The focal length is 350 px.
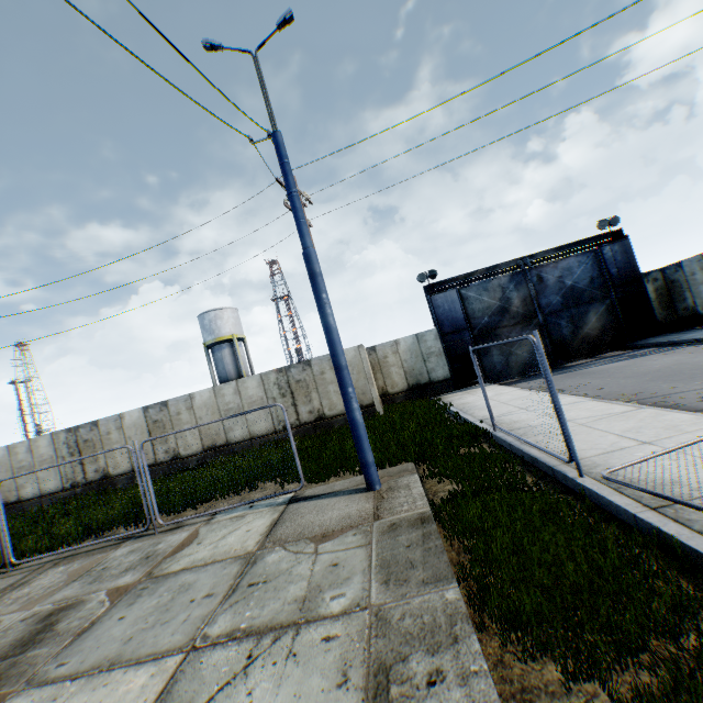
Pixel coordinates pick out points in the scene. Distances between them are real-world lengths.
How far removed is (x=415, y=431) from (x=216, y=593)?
706 centimetres

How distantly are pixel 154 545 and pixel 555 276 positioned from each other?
21.1 metres

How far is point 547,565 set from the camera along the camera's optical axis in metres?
3.58

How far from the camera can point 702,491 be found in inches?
155

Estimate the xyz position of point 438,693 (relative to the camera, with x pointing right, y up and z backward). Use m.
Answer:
(0.61, -2.40, -2.46)

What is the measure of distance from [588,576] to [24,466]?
23.7m

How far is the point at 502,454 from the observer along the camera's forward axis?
7.22 m

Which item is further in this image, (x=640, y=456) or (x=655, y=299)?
(x=655, y=299)

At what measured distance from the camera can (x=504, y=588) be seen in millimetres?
3357

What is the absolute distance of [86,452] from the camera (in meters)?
17.4

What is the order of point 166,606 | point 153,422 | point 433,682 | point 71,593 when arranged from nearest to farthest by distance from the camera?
point 433,682 < point 166,606 < point 71,593 < point 153,422

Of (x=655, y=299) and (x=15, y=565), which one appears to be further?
(x=655, y=299)

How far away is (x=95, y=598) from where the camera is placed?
5.62 metres

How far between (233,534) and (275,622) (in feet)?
11.1

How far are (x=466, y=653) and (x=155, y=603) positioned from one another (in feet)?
14.4

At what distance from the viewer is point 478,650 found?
2.72 meters

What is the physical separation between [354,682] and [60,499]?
2097 cm

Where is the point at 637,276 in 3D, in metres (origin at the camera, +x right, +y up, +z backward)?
(15.37, 4.04, -18.88)

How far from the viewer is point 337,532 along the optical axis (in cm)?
554

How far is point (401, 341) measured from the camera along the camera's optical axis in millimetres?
19688

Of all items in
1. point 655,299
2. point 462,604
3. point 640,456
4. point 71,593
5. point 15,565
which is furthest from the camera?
point 655,299

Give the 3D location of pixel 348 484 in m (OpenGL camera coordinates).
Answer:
(-0.06, -2.96, -7.81)
